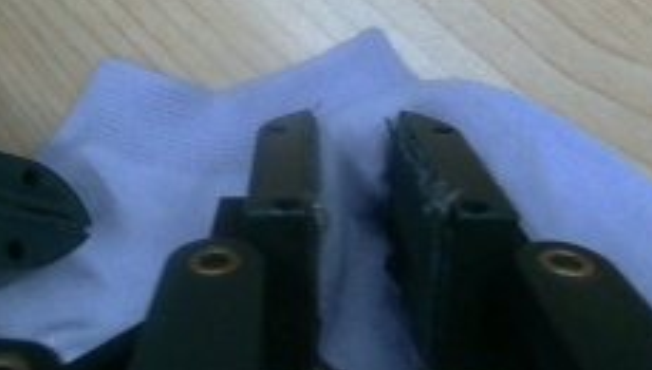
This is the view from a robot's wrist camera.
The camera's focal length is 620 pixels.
1. Which sits in front relative to the camera, point 49,86 or point 121,271?
point 121,271
2. Which sits in front relative to the camera, point 345,331 or point 214,308?
point 214,308
3. What's the depth of point 237,271 in this frame?
6.7 cm
4. Taking depth into account, what's the distance between point 437,206 and point 121,271?
5.0 cm
5. Guess how far point 437,206 is from the lens.
7.4 cm
6. Determine the distance from point 345,331 to point 49,86.
8.3 cm
7. What's the depth of point 257,246 in this frame?
7.3 cm
8. What's the 3D distance point 214,308 to point 257,246?
1.3 cm
